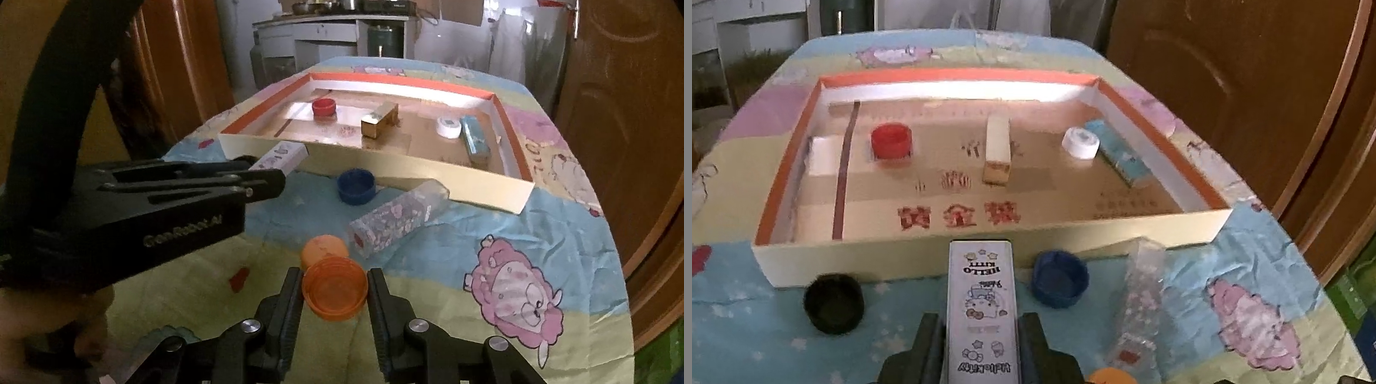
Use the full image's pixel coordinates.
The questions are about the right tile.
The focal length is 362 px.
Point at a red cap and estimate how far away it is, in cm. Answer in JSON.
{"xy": [891, 140], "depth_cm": 24.6}
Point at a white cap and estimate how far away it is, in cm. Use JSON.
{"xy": [1079, 143], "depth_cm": 27.6}
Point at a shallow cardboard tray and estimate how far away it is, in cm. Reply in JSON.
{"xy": [908, 252], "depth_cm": 17.2}
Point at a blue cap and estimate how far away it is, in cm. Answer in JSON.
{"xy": [1060, 279], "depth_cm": 18.8}
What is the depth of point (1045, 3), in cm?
125.2
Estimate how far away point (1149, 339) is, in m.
0.153
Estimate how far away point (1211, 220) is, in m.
0.211
